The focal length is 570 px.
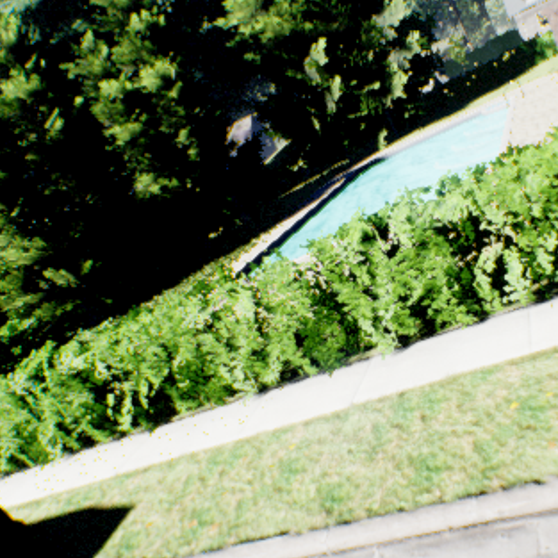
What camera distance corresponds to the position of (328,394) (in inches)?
291

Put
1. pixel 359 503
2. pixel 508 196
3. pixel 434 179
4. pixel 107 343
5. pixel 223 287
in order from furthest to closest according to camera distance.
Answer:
1. pixel 434 179
2. pixel 107 343
3. pixel 223 287
4. pixel 508 196
5. pixel 359 503

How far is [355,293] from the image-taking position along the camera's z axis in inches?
287

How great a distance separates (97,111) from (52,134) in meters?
5.21

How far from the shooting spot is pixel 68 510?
856 cm

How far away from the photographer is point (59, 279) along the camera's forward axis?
24.3 metres

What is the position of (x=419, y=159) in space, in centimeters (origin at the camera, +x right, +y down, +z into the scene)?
(884, -739, 3420)

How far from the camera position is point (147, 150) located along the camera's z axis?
3269cm

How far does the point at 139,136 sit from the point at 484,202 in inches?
1087

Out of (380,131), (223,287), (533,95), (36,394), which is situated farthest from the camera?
(380,131)

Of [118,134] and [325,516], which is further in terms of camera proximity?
[118,134]

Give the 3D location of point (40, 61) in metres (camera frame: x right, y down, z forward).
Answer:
(-10.11, -9.61, 27.90)

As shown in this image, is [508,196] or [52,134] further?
[52,134]

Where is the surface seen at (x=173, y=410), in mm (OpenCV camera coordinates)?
(-1670, 2248, 10270)

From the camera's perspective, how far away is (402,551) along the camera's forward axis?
434cm

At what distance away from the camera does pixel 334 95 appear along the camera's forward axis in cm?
3745

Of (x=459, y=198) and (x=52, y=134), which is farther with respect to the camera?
(x=52, y=134)

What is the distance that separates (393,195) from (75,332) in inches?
704

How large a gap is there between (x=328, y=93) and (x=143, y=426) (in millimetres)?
32010

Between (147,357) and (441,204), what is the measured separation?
5.11 metres

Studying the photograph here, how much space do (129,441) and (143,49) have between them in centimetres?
3096

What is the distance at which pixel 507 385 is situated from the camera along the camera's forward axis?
529cm

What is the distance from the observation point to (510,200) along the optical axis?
614 centimetres
